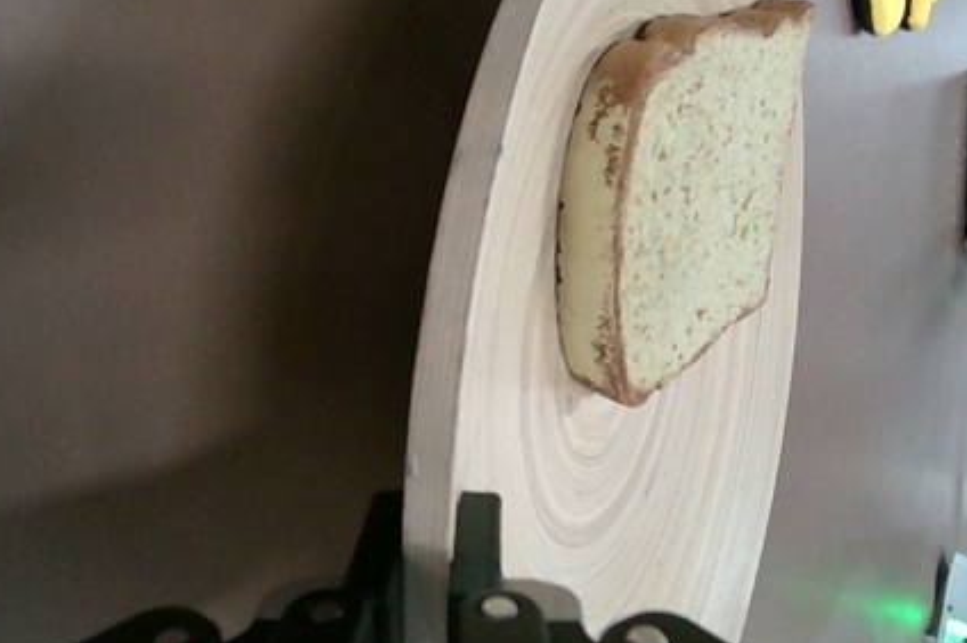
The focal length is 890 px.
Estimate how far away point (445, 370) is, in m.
0.137
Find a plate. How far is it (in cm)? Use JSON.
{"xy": [687, 466], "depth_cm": 31.5}
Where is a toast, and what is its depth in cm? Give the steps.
Location: (687, 201)
Opposite edges: (633, 407), (702, 16)
Size in pixels = √((702 - 633)² + (407 - 16)²) = 397 px
True size ≈ 10.5 cm
Distance = focal length · true size / size in pixels = 890 · 10.5 / 397 = 23.5 cm
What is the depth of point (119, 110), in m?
0.163
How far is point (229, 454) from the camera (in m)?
0.188
